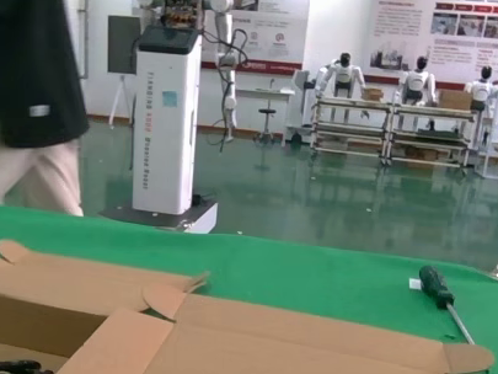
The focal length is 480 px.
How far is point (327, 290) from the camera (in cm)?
64.7
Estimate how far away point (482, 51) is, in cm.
602.2
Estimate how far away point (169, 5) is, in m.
2.49
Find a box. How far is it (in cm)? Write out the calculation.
Location: (453, 100)
Edges: (439, 98), (469, 102)
Size in the image = sqrt((469 - 439)^2 + (102 - 98)^2) = 30 px
Physical size ≈ 35.7 cm
Distance = focal length * physical size / size in the image = 480 * 35.7 / 30 = 571.2 cm
